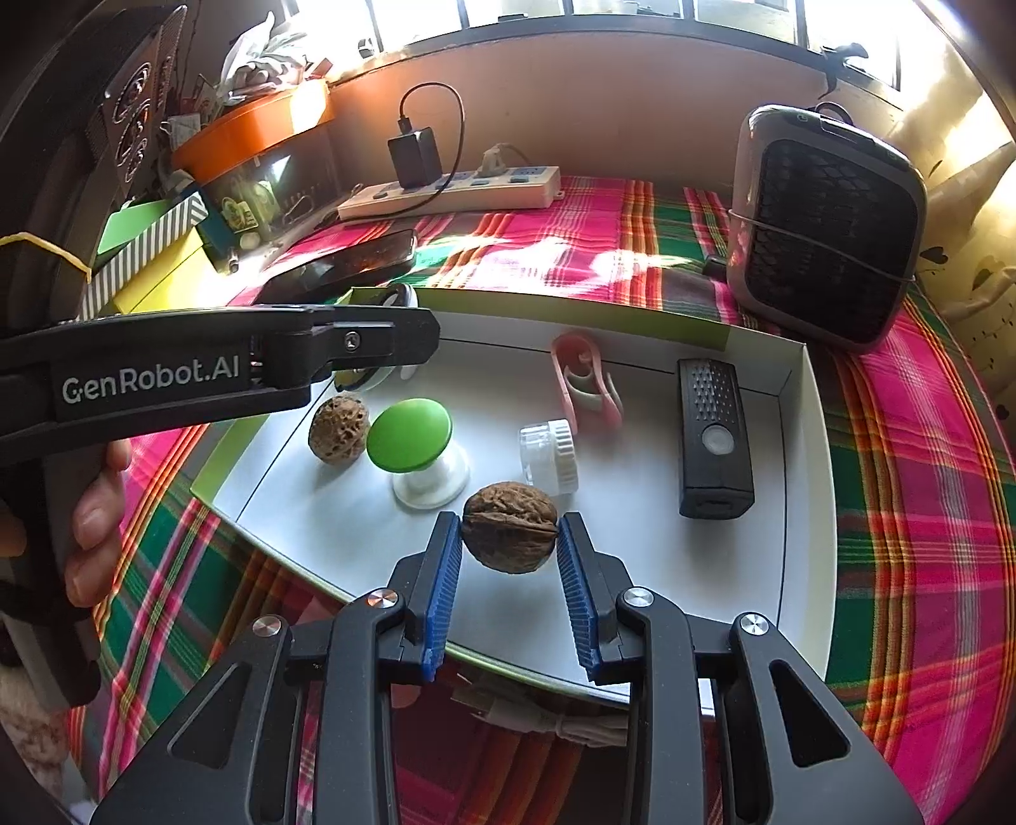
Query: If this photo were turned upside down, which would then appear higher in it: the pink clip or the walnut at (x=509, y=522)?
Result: The walnut.
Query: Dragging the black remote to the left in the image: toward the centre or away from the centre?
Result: Toward the centre.
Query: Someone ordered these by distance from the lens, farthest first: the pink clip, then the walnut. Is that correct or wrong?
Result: Correct.
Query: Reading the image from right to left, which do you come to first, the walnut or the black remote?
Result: The black remote.
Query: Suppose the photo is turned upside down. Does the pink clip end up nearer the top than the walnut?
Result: No.
